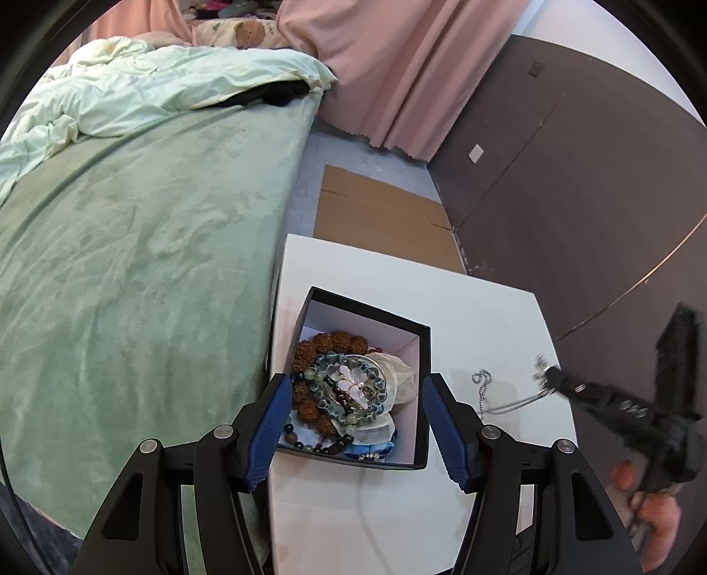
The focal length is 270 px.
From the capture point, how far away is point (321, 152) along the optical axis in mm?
1275

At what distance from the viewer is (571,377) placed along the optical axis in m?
0.17

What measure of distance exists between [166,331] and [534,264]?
990mm

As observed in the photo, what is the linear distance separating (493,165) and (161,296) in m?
1.31

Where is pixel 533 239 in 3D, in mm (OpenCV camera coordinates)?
(630, -241, 797)

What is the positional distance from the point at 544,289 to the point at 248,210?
86.4 centimetres

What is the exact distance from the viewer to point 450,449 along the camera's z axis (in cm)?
7.7

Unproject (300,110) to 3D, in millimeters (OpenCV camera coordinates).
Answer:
(-136, -479, 526)

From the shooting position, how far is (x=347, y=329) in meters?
0.23

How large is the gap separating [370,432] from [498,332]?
0.25 m

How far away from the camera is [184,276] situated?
0.22 m

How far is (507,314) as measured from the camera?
0.37 m

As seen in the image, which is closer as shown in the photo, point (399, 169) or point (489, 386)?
point (489, 386)

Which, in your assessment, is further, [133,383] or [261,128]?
[261,128]

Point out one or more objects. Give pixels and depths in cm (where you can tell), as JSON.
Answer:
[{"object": "green blanket", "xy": [146, 248], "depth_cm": 21.6}, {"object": "flat cardboard sheet", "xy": [380, 212], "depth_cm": 114.6}, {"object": "white table", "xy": [486, 319], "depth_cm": 34.6}, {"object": "black jewelry box", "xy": [422, 354], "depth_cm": 21.4}, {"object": "dark wardrobe", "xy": [575, 177]}, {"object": "necklace chain", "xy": [481, 394]}]

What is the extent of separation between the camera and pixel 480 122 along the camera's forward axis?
109.9 cm

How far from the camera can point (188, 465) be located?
61 millimetres
